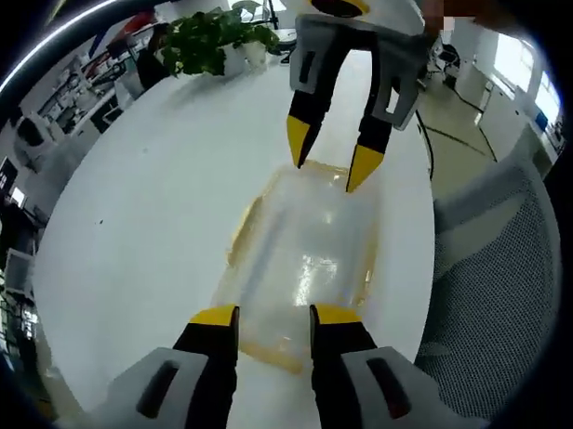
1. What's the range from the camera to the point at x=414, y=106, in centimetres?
9.1 centimetres
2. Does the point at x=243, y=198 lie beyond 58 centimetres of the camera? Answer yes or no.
no
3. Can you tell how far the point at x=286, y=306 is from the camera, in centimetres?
20.0 centimetres
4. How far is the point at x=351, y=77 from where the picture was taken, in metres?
0.445 metres
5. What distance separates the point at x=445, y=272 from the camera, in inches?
7.9 inches
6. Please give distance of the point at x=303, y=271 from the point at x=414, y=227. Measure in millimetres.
160 millimetres
